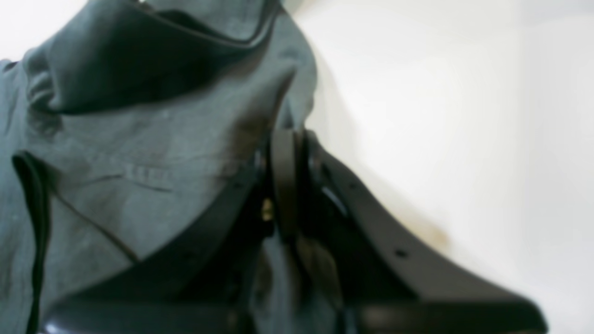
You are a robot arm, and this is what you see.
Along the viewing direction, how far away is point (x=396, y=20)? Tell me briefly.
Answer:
11.5 cm.
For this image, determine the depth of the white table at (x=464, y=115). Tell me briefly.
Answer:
Close to 10.7 cm.
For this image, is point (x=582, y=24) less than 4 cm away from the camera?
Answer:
No
